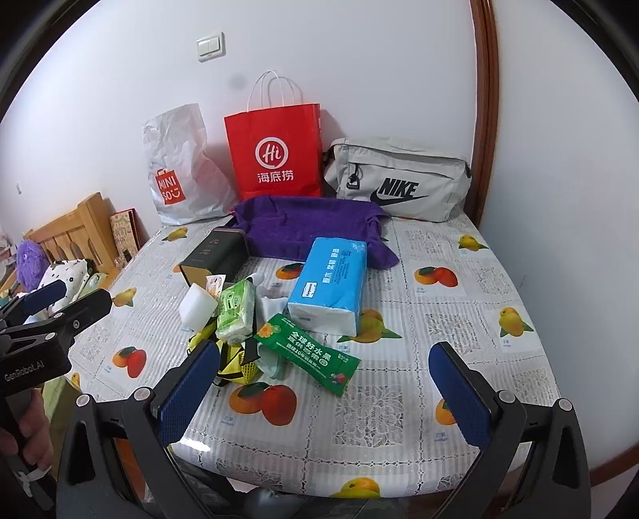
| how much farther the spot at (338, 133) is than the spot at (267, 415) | 38.5 centimeters |
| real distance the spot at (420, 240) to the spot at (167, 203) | 65.4 centimeters |
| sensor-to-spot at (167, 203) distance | 55.7 centimeters |
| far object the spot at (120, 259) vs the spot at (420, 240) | the spot at (120, 259) |
